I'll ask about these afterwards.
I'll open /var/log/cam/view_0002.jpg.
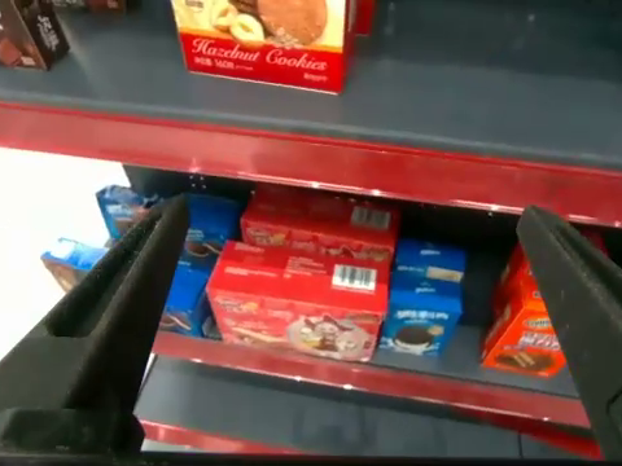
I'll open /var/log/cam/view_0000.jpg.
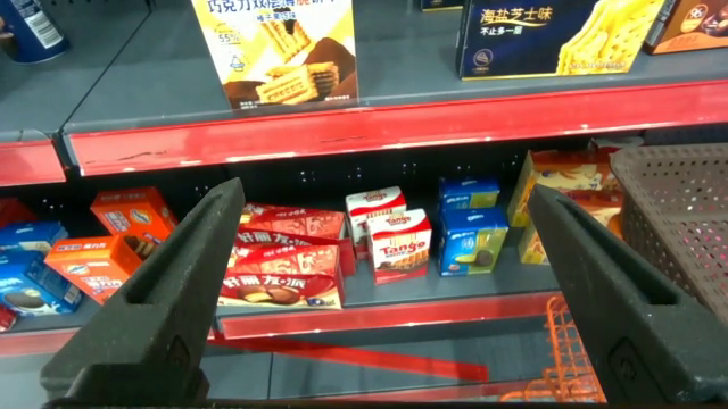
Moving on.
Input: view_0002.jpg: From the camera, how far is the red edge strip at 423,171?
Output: 31.5 cm
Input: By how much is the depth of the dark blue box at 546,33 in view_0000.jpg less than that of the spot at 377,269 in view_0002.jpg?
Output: 25.0 cm
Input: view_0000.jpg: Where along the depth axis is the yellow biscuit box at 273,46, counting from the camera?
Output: 28.2 cm
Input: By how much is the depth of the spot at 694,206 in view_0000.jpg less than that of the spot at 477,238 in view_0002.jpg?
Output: 32.6 cm
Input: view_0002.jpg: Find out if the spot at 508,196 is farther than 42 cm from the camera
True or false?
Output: False
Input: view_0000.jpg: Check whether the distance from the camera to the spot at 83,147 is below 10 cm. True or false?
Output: False
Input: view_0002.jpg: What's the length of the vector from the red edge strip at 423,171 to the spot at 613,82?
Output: 22.2 cm
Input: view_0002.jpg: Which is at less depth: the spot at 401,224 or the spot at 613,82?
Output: The spot at 613,82
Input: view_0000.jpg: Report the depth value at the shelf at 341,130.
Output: 33.3 cm
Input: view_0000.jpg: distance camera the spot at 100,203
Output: 58.7 cm
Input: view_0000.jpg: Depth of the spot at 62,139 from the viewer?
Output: 34.1 cm
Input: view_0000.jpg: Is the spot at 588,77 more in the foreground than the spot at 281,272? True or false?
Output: True
